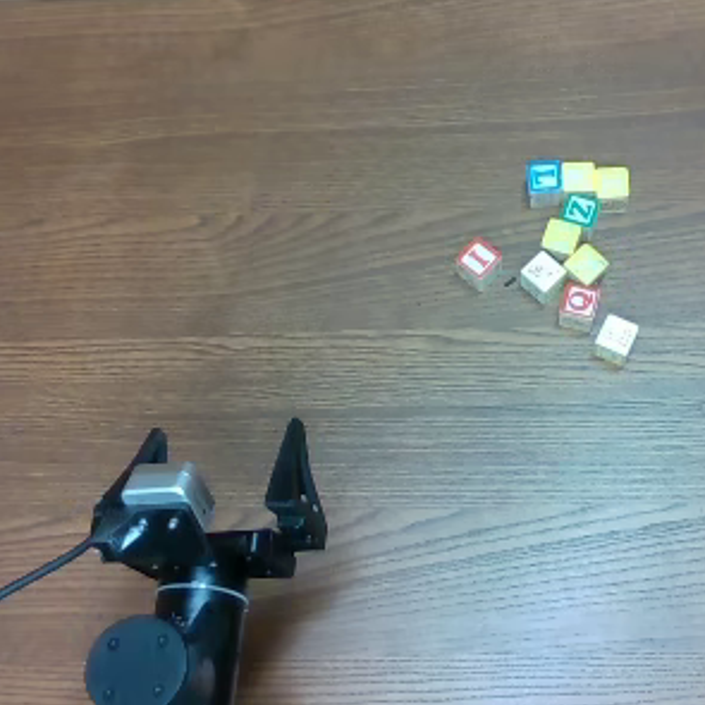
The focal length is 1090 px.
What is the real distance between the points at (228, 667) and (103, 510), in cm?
13.5
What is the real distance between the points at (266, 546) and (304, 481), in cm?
6.4
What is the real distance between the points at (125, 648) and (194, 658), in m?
0.038
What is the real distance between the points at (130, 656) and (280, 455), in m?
0.172
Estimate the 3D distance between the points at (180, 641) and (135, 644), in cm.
2.5
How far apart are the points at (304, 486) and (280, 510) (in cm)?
5.0
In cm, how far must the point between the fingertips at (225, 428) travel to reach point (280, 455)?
6.4
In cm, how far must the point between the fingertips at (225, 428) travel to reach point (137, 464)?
6.4
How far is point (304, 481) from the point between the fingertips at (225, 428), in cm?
7.1
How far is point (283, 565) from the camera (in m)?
0.723
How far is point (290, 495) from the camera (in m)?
0.698
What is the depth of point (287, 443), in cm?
73.7
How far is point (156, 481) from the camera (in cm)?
77.3
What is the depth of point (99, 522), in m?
0.718
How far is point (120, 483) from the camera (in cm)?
73.7
